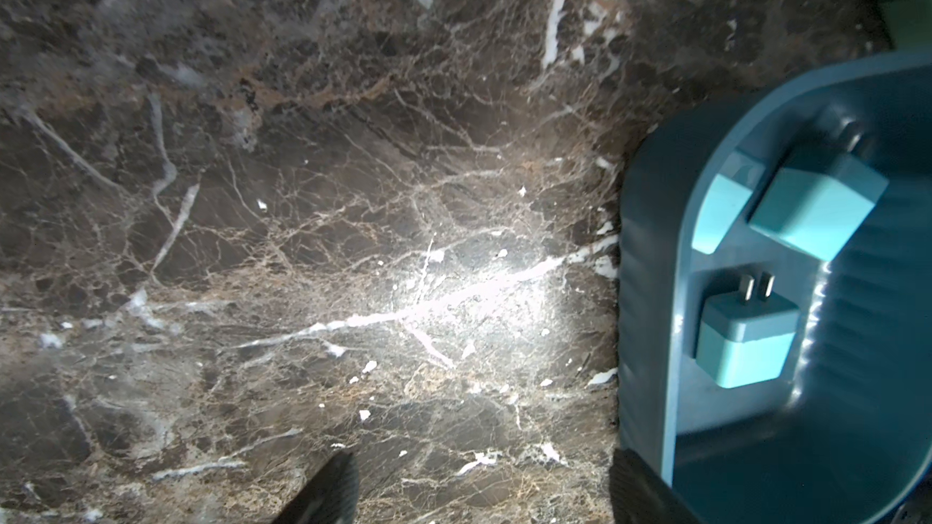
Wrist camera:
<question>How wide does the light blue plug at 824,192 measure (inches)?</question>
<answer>2in</answer>
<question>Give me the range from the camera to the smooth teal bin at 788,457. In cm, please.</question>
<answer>24cm</answer>
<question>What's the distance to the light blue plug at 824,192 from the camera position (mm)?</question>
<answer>171mm</answer>
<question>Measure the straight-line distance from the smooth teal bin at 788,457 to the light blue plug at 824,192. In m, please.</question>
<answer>0.18m</answer>
